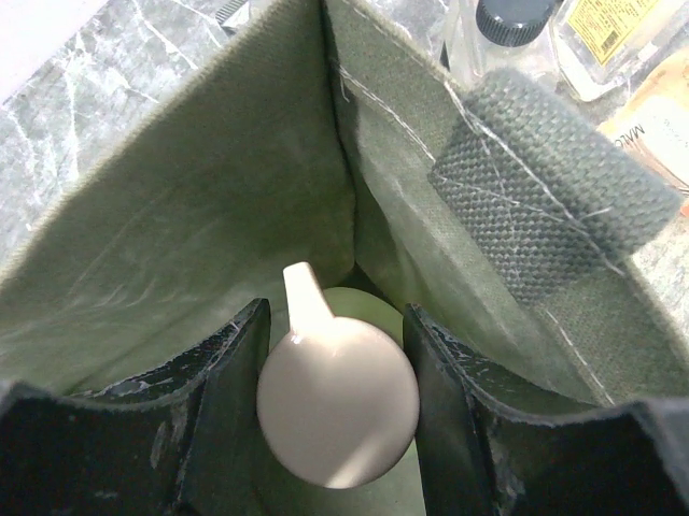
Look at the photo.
the spot at (167, 355) depth estimate (millimetres) = 262
deeper object, the spot at (377, 362) vs the spot at (489, 83) = spot at (377, 362)
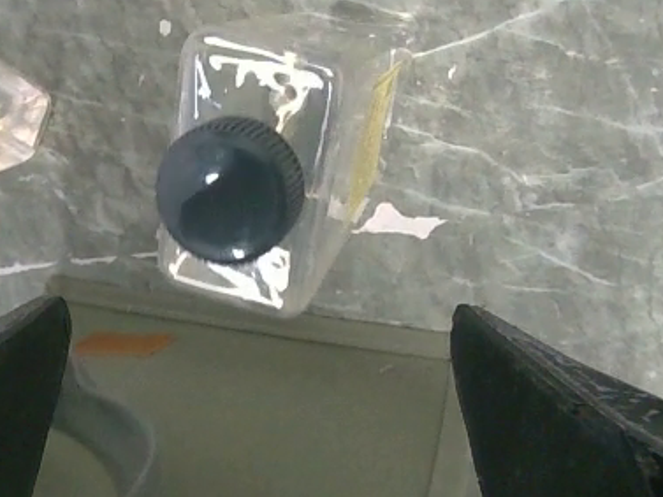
the spot at (81, 320) depth estimate (millimetres) = 385
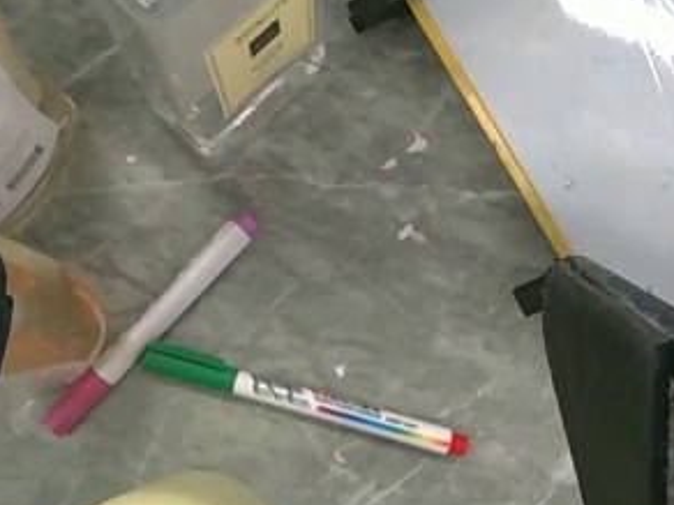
the spot at (181, 47) depth estimate (millimetres) = 279
